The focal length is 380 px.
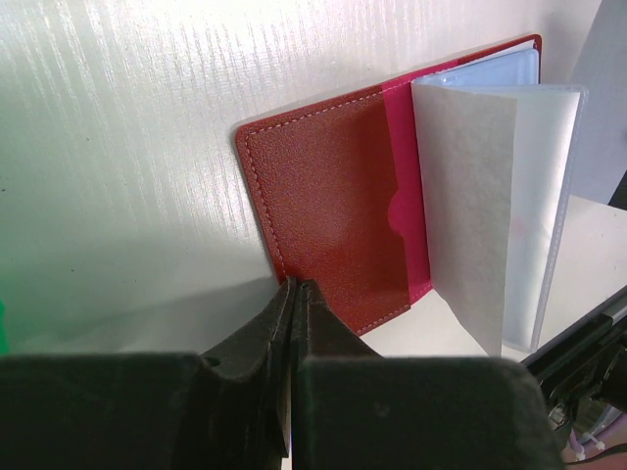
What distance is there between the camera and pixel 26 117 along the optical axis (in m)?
0.10

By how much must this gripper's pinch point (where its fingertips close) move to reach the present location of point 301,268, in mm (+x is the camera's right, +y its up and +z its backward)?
(1, 7, -2)

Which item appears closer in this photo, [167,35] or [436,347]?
[167,35]

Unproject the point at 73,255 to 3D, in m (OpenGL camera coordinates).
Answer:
(-0.071, -0.004, -0.111)

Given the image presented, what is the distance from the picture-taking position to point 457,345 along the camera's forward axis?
8.97 inches

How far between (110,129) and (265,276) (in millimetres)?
71

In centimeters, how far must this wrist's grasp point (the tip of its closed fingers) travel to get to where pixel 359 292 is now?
3.2

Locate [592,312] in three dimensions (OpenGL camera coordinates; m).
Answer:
(0.234, -0.062, -0.322)

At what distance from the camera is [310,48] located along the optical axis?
0.13 metres

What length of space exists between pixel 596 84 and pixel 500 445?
7.58 inches

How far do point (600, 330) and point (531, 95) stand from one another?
12.75 inches

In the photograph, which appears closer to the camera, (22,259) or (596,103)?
(22,259)

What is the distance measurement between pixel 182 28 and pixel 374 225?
0.10 m

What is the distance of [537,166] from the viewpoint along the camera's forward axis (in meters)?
0.12

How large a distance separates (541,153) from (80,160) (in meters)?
0.13

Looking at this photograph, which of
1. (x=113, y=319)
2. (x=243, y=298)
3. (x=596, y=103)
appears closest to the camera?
(x=113, y=319)

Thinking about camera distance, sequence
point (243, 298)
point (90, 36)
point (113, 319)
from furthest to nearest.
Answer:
point (243, 298) → point (113, 319) → point (90, 36)

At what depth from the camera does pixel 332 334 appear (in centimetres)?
9.0

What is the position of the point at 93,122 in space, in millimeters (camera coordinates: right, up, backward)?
(-61, 32, -104)

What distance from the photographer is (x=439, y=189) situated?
155 mm

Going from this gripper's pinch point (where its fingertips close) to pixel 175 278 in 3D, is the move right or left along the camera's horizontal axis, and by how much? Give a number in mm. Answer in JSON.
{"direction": "left", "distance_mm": 41}

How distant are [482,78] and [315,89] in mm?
79

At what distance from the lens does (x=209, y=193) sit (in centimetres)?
12.6

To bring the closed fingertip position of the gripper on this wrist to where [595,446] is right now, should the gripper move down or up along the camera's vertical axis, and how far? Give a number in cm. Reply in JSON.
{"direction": "down", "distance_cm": 20.1}

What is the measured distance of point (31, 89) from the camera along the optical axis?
0.10 metres

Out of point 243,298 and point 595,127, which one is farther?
point 595,127

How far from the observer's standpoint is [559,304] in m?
0.28
